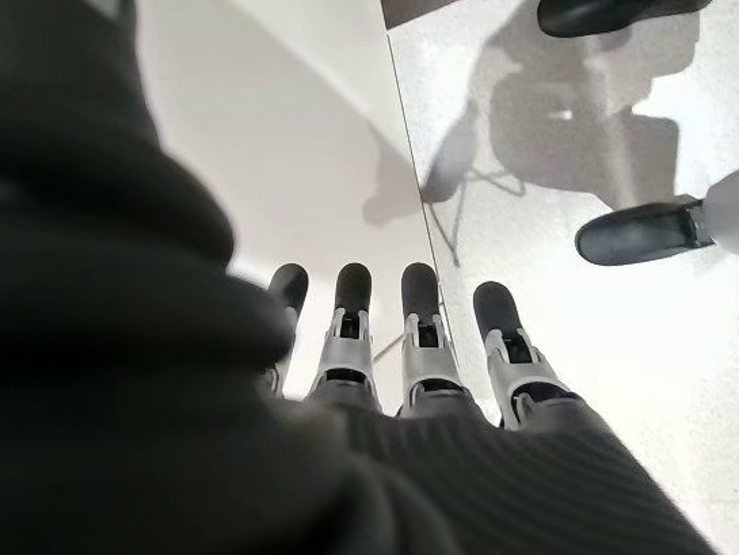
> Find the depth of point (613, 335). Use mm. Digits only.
537
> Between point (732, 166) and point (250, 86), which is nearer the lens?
point (250, 86)
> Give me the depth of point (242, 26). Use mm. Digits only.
263
